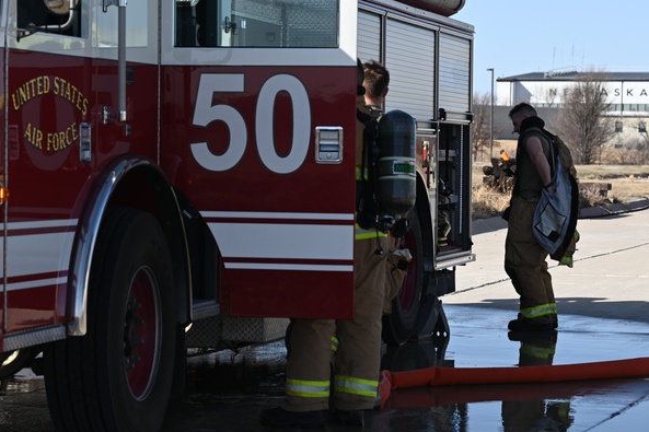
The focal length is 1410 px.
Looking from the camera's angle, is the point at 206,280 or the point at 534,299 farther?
the point at 534,299

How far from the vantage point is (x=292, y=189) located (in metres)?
6.91

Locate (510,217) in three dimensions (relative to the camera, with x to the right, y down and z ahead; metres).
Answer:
(1.42, 0.01, 10.69)

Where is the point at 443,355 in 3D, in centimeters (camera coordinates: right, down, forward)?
(84, 99, 989)

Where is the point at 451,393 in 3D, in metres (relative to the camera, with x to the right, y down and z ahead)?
(0.76, 1.07, 8.45)

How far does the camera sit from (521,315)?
11.0m

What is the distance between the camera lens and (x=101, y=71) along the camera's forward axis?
639 cm

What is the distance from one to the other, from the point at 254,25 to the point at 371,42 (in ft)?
6.91

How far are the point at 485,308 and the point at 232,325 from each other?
212 inches

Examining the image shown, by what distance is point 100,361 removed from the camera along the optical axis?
6115mm

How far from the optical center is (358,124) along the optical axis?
7.23 m

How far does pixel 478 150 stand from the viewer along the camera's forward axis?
213 ft

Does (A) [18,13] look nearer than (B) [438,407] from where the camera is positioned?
Yes

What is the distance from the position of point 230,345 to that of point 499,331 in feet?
12.6

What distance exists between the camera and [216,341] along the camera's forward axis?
7794 millimetres

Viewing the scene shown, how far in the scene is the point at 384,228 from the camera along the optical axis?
7.29 m

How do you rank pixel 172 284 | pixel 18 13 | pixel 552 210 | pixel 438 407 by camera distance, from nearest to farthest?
pixel 18 13 < pixel 172 284 < pixel 438 407 < pixel 552 210

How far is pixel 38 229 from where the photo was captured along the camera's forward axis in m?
5.80

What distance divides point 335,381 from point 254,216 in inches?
42.4

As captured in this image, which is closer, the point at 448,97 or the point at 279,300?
the point at 279,300

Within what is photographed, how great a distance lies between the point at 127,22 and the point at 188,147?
28.0 inches

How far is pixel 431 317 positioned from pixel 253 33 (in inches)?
161

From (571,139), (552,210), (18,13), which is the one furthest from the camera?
(571,139)
